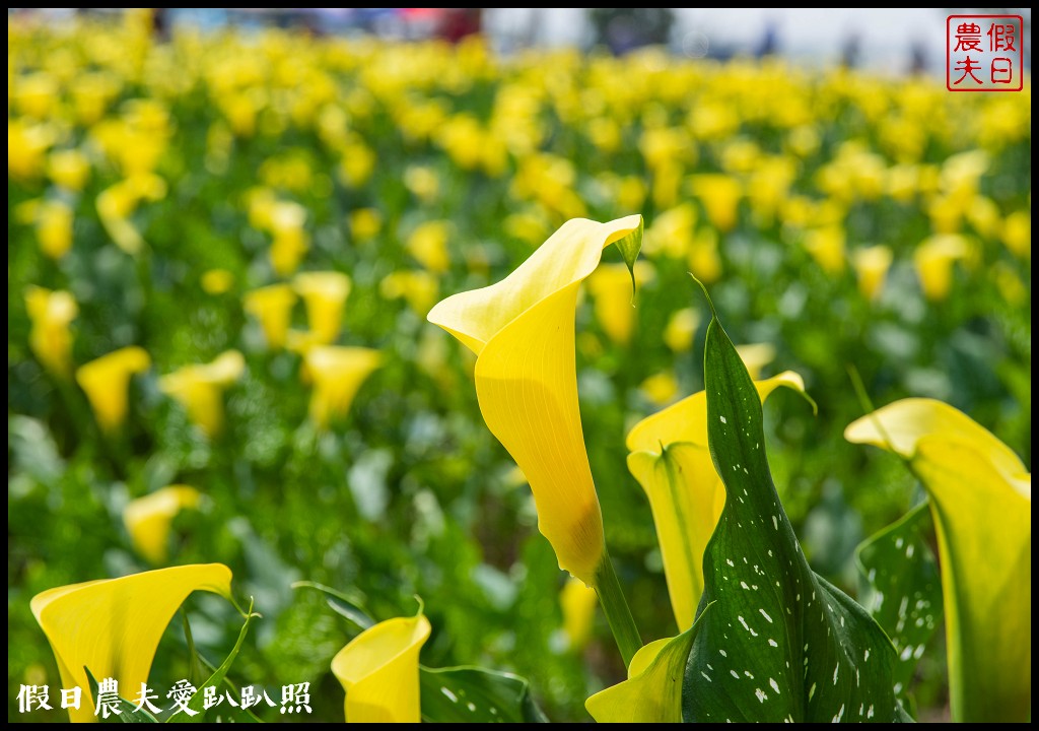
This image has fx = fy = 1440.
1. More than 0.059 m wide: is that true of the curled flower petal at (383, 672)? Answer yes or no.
No
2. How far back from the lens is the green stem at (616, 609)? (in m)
About 0.517 m
